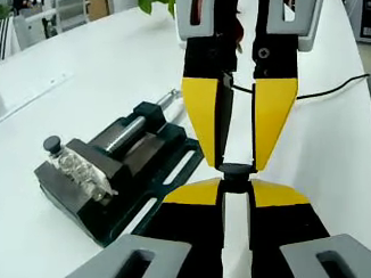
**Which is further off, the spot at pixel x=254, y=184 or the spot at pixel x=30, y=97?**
spot at pixel x=30, y=97

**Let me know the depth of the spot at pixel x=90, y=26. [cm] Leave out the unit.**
98.7

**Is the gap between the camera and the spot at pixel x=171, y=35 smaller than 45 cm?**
Nope.

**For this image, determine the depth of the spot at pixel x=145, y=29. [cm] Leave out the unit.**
77.4

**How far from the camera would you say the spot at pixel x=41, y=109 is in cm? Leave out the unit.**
38.9

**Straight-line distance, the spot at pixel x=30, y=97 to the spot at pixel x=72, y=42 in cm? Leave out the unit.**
44.6

